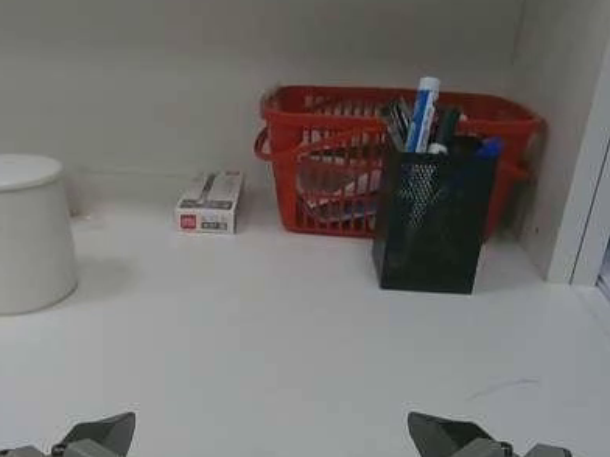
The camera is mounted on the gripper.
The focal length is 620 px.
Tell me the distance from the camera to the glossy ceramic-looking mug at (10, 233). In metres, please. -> 0.397 m or so.
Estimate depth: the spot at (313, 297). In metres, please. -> About 0.471 m.
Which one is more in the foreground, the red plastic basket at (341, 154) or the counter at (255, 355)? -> The counter is closer.
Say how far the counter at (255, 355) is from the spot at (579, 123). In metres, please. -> Approximately 0.304 m.
